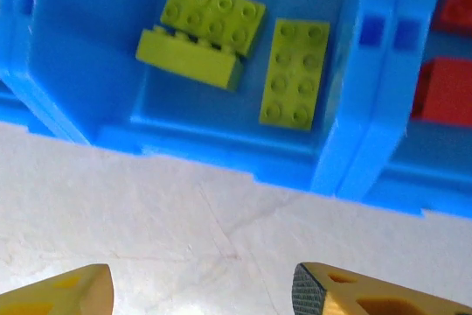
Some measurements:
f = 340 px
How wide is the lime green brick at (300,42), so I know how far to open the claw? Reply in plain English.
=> Just about 3.1 cm.
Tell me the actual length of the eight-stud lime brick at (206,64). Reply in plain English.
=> I'd guess 6.7 cm.
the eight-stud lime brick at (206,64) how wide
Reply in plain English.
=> I'd put it at 2.1 cm.
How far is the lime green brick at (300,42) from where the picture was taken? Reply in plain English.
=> Looks like 20.2 cm.
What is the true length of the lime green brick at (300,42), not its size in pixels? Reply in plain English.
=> It's about 6.3 cm long.
